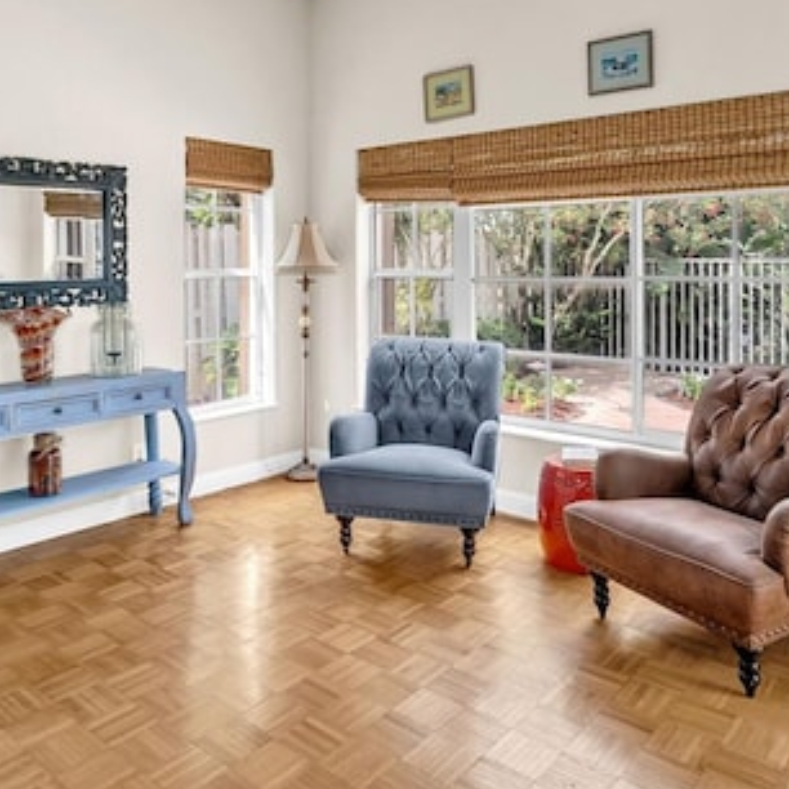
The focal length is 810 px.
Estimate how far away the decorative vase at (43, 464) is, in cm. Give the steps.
Edges: (45, 432), (45, 497)
Real size ~ 29.7 cm
Size in pixels = 497 - 432 = 65 px
Depth = focal length * real size / size in pixels = 810 * 29.7 / 65 = 370.1 cm
